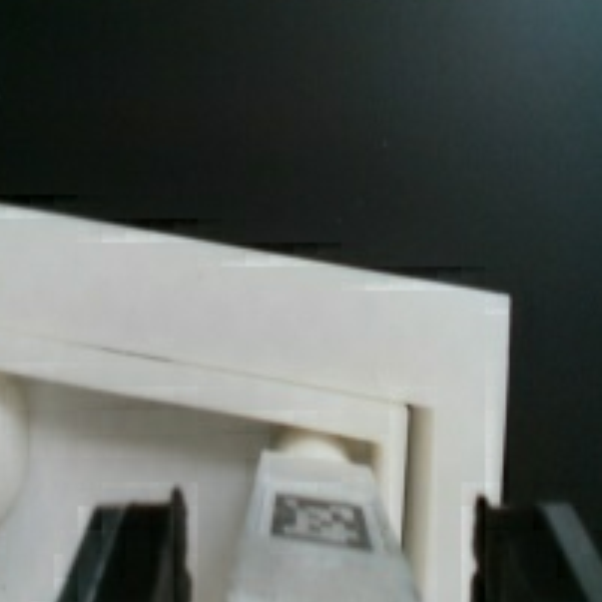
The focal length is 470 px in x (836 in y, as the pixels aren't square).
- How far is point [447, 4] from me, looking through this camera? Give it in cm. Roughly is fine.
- roughly 16 cm
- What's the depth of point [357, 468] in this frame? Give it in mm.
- roughly 136 mm
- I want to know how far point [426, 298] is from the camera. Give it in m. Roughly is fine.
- roughly 0.14 m
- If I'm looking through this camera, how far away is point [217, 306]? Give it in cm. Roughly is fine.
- roughly 14 cm
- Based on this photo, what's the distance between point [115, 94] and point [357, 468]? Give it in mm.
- roughly 108 mm
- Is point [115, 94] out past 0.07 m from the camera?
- yes
